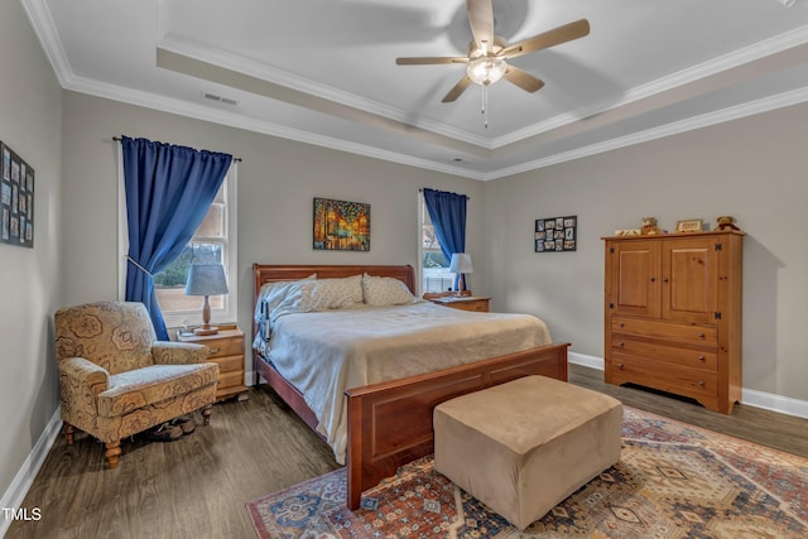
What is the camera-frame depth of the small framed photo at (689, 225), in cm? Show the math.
Edges: (676, 226), (704, 225)
Real size parallel to the image plane ≈ 27.6 cm
Apparent size = √((704 - 676)² + (226 - 225)²) = 28 px
Focal length ≈ 370 px
Depth = focal length × real size / apparent size = 370 × 27.6 / 28 = 364.7 cm
